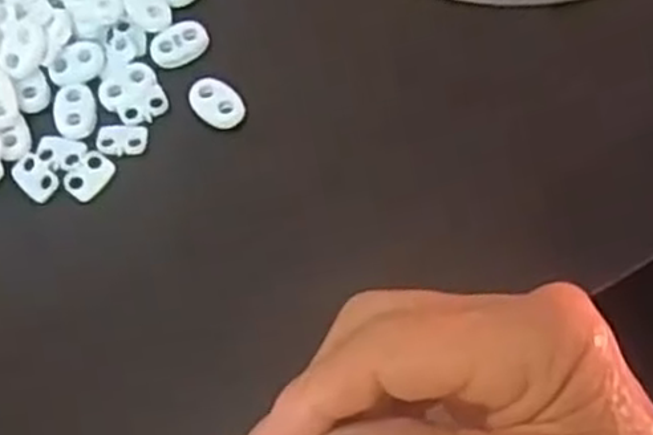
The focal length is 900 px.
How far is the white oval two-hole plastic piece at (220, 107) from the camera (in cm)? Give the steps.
Edge pixels: (188, 103), (245, 103)
True size ≈ 2.1 cm
Size in the image = 245 - 188 = 57 px
Depth = focal length × true size / size in the image = 900 × 2.1 / 57 = 33.2 cm
